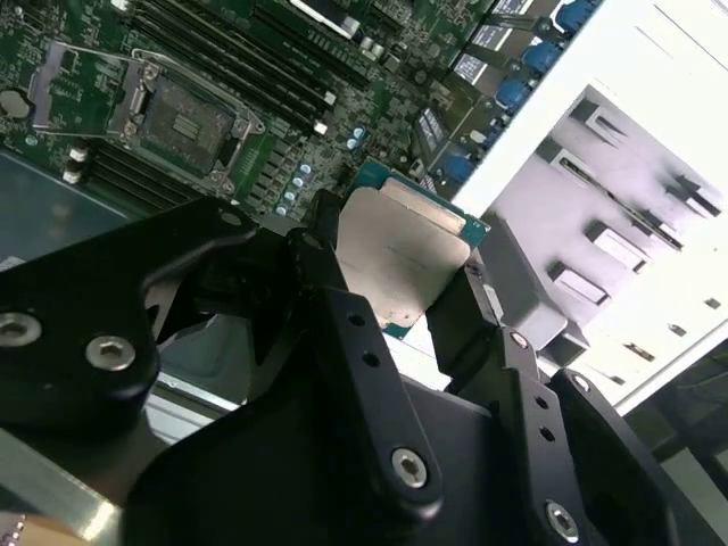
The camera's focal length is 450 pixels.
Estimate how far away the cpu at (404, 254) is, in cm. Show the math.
True size ≈ 4.3 cm
Endpoints: (342, 208), (446, 286)
Size in the image = √((446 - 342)² + (286 - 208)²) = 130 px
Distance from the camera = focal length · true size / size in the image = 450 · 4.3 / 130 = 14.9 cm
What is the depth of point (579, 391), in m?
0.107
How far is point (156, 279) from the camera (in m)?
0.078
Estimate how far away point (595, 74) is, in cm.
17.8
